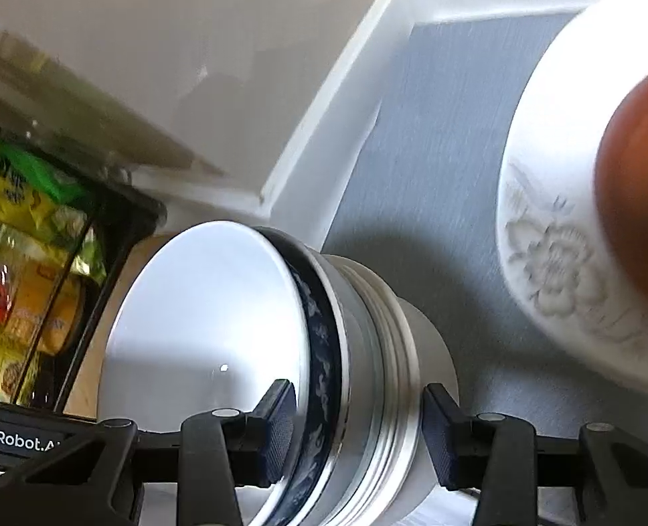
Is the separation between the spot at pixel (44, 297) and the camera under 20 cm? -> No.
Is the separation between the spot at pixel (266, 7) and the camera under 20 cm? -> No.
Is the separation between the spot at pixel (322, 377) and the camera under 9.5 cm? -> No.
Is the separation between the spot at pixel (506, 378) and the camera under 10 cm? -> No.
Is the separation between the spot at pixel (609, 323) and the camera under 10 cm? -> No.
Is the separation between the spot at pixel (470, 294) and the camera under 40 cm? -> Yes.
